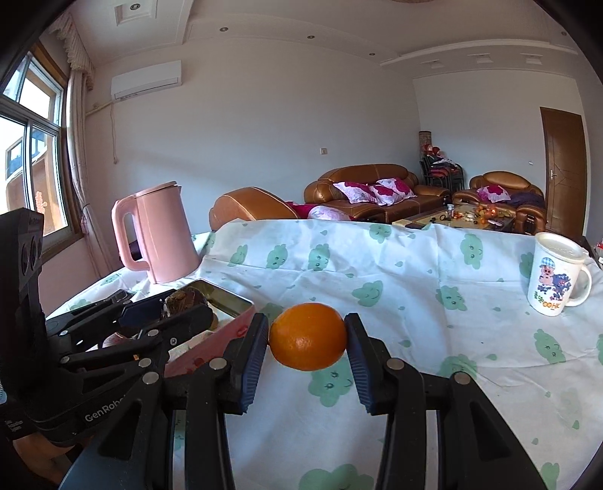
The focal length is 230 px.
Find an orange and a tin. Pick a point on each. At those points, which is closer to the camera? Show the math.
Orange: at (307, 341), depth ≈ 10.1 cm
Tin: at (226, 298), depth ≈ 30.8 cm
Comparison: 10.1 < 30.8
Closer: orange
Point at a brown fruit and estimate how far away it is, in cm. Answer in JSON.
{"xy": [187, 298], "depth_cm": 14.9}
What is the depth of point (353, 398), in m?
0.175
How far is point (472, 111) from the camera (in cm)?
265.2
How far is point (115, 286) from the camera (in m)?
0.423
